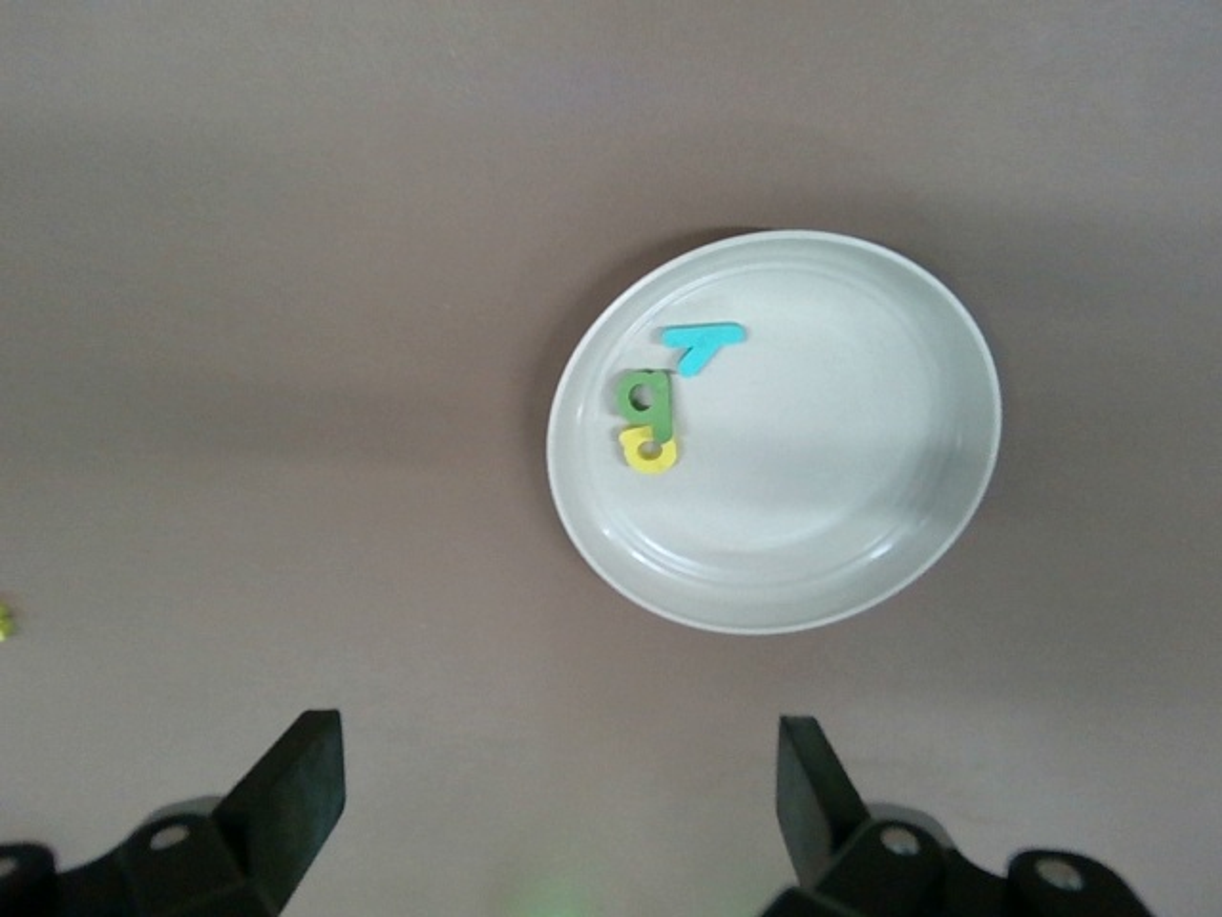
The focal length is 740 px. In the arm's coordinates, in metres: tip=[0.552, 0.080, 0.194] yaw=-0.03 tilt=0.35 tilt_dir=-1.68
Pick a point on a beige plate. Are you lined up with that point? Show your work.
Beige plate: pixel (839, 469)
Going straight down, the gripper lands at: (597, 408)
Offset right in the picture ≈ 0.114 m
Offset up in the picture ≈ -0.035 m
Picture right, in the arm's axes = (cos(yaw), sin(yaw)) = (cos(-0.03), sin(-0.03)) = (1.000, -0.030)
Picture up, in the arm's axes = (-sin(yaw), cos(yaw)) = (0.030, 1.000)
Move = offset right * picture right + offset up * picture up = 0.114 * (1.000, -0.030) + (-0.035) * (0.030, 1.000) = (0.113, -0.038) m
New position = tip + move = (0.552, 0.080) + (0.113, -0.038) = (0.665, 0.042) m
Distance to move = sqrt(0.113^2 + (-0.038)^2) = 0.119 m
Lined up (within 0.02 m)? 0.119 >= 0.02, so no
